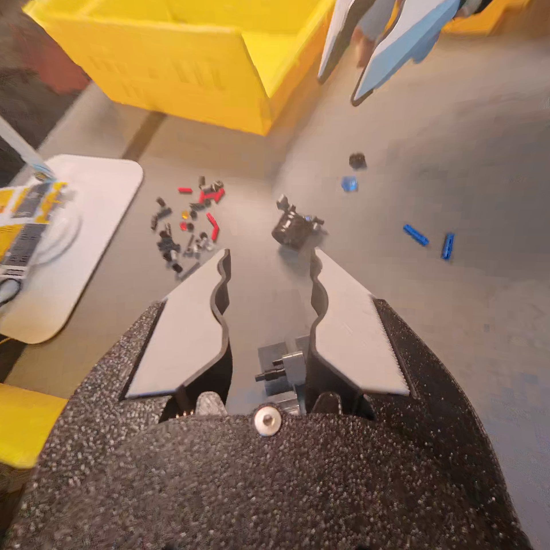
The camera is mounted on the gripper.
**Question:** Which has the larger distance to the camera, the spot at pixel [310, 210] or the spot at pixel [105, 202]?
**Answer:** The spot at pixel [105, 202].

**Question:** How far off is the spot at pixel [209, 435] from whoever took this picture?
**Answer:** About 4.9 cm.

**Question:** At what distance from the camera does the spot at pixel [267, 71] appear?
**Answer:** About 31.8 cm.

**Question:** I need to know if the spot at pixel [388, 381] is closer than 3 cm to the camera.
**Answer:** No.

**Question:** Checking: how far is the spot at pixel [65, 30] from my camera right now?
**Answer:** About 25.3 cm.

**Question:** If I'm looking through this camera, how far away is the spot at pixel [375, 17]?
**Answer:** About 16.9 cm.

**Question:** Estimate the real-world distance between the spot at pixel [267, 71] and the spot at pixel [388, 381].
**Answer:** About 40.3 cm.

